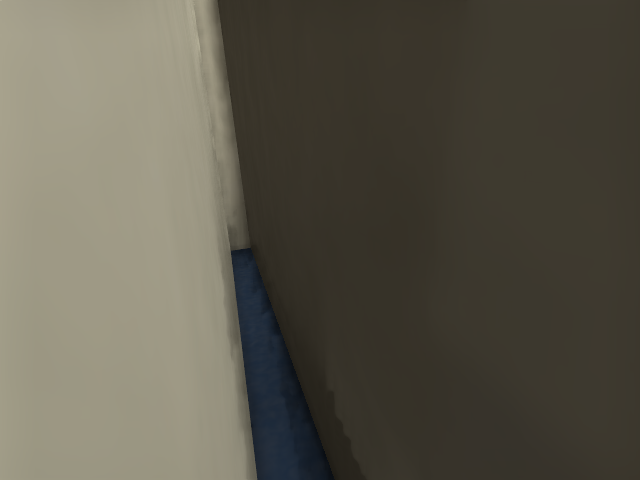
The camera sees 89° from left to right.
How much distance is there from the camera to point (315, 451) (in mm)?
966

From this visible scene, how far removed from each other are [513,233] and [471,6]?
0.152m

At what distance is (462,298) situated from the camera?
26.6cm

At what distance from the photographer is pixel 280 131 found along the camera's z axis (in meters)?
0.912

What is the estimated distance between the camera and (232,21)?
178.3 cm

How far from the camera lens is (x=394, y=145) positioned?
13.17 inches

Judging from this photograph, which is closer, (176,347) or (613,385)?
(176,347)

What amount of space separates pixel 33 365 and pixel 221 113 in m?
3.278

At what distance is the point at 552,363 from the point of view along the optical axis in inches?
7.70

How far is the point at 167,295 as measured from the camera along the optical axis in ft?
0.407

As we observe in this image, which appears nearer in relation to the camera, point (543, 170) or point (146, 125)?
point (146, 125)

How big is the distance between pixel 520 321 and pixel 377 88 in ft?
0.874

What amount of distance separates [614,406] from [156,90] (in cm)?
28.5

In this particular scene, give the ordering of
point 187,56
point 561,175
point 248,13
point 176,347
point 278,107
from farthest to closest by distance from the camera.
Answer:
1. point 248,13
2. point 278,107
3. point 187,56
4. point 561,175
5. point 176,347

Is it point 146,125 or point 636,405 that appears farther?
point 636,405

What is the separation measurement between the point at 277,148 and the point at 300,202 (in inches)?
11.33

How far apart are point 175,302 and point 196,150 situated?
320 mm

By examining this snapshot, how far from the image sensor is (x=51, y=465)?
0.042 metres

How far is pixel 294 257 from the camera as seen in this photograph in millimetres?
984

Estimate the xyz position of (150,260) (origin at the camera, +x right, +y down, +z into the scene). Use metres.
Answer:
(-0.056, 0.007, 0.107)

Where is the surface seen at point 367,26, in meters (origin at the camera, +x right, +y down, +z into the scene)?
(0.052, -0.232, 0.353)

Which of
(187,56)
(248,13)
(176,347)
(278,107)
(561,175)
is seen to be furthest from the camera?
(248,13)

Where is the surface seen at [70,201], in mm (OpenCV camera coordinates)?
(-44, -7, 58)
